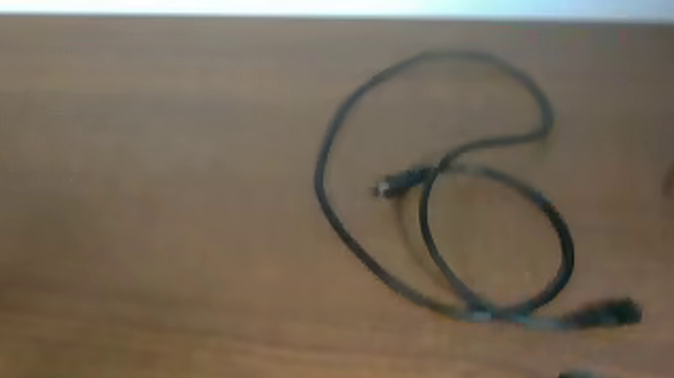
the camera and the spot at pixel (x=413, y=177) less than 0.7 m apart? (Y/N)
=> Y
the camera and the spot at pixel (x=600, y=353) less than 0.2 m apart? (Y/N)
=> N
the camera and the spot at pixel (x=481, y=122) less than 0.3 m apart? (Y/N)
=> N
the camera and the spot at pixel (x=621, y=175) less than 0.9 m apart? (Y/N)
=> Y
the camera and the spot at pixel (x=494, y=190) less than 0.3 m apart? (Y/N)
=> N
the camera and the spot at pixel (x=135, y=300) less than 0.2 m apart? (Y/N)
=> N
